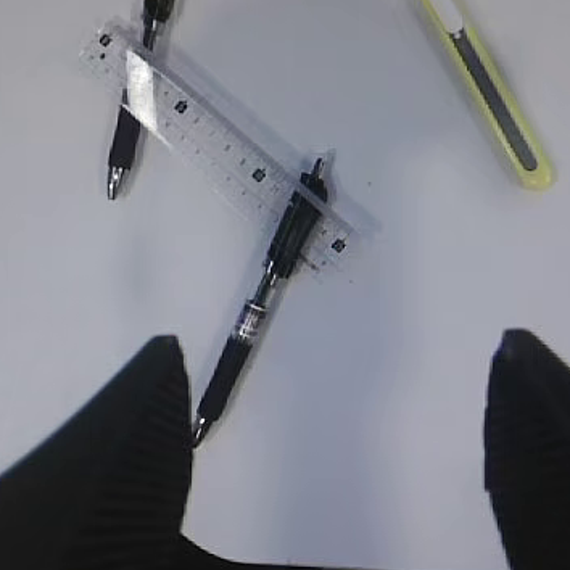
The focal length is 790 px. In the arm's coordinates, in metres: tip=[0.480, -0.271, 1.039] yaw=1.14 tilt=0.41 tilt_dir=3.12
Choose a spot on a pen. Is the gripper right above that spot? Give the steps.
Pen: pixel (298, 219)
Spot straight below the gripper: (411, 218)
Offset right in the picture ≈ -0.051 m
Offset up in the picture ≈ 0.001 m
Picture right, in the arm's axes = (cos(yaw), sin(yaw)) = (cos(1.14), sin(1.14)) = (0.418, 0.909)
Picture up, in the arm's axes = (-sin(yaw), cos(yaw)) = (-0.909, 0.418)
Move = offset right × picture right + offset up × picture up = -0.051 × (0.418, 0.909) + 0.001 × (-0.909, 0.418) = (-0.022, -0.046) m
Target = tip + move = (0.480, -0.271) + (-0.022, -0.046) = (0.458, -0.317) m
Length of the move = √((-0.022)² + (-0.046)²) = 0.051 m
Lined up (within 0.02 m)? 0.051 ≥ 0.02, so no
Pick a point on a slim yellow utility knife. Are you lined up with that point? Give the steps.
Slim yellow utility knife: pixel (495, 100)
Spot straight below the gripper: (411, 218)
Offset right in the picture ≈ 0.038 m
Offset up in the picture ≈ 0.055 m
Picture right, in the arm's axes = (cos(yaw), sin(yaw)) = (cos(1.14), sin(1.14)) = (0.418, 0.909)
Picture up, in the arm's axes = (-sin(yaw), cos(yaw)) = (-0.909, 0.418)
Move = offset right × picture right + offset up × picture up = 0.038 × (0.418, 0.909) + 0.055 × (-0.909, 0.418) = (-0.034, 0.058) m
Target = tip + move = (0.480, -0.271) + (-0.034, 0.058) = (0.446, -0.213) m
Length of the move = √((-0.034)² + 0.058²) = 0.067 m
Lined up (within 0.02 m)? 0.067 ≥ 0.02, so no
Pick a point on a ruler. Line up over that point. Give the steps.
Ruler: pixel (169, 100)
Spot straight below the gripper: (411, 218)
Offset right in the picture ≈ -0.114 m
Offset up in the picture ≈ 0.056 m
Picture right, in the arm's axes = (cos(yaw), sin(yaw)) = (cos(1.14), sin(1.14)) = (0.418, 0.909)
Picture up, in the arm's axes = (-sin(yaw), cos(yaw)) = (-0.909, 0.418)
Move = offset right × picture right + offset up × picture up = -0.114 × (0.418, 0.909) + 0.056 × (-0.909, 0.418) = (-0.099, -0.080) m
Target = tip + move = (0.480, -0.271) + (-0.099, -0.080) = (0.381, -0.351) m
Length of the move = √((-0.099)² + (-0.080)²) = 0.127 m
Lined up before the move (within 0.02 m)? 0.127 ≥ 0.02, so no
